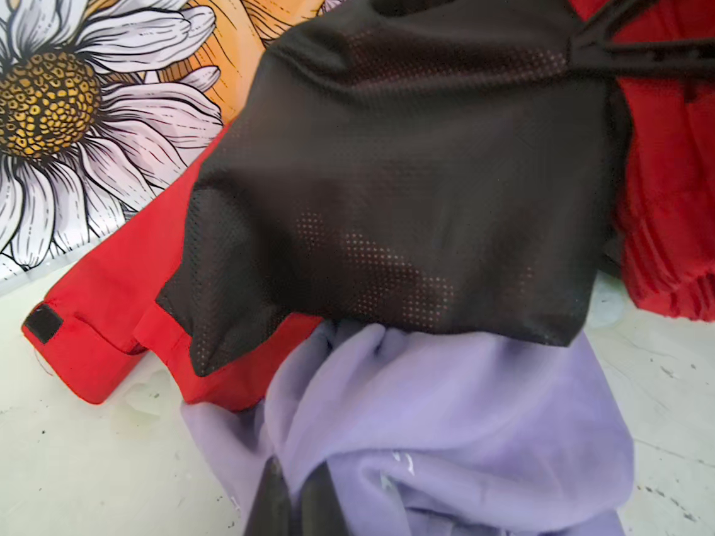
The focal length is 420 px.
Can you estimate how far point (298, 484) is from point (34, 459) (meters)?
0.294 m

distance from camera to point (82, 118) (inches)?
13.9 in

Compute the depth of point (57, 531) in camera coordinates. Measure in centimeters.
24.8 cm

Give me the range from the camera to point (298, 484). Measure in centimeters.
8.7 cm

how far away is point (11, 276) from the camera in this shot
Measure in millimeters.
394 mm

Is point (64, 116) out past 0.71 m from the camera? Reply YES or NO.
NO

